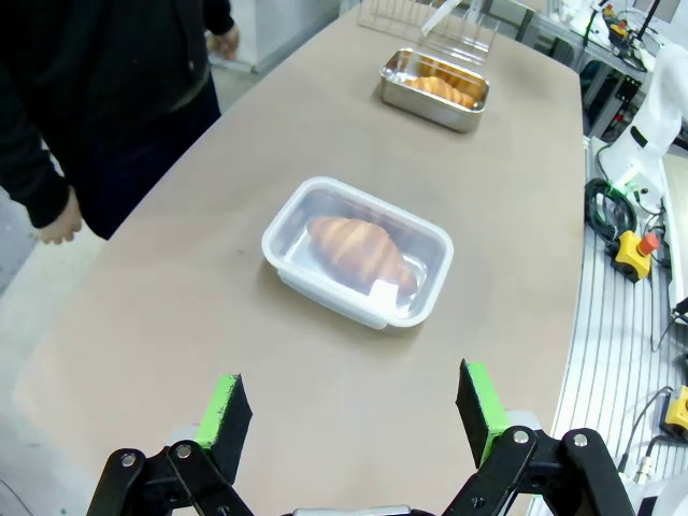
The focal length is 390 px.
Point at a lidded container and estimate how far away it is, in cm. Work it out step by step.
Location: (357, 253)
Endpoints: (276, 216), (438, 293)
Size in pixels = √((438 - 276)² + (293 - 216)²) = 179 px
Real size ≈ 20.4 cm
Distance from the camera = focal length · real size / size in pixels = 390 · 20.4 / 179 = 44.4 cm
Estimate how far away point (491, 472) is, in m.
0.082
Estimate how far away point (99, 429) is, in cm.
33.7
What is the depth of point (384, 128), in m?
0.602
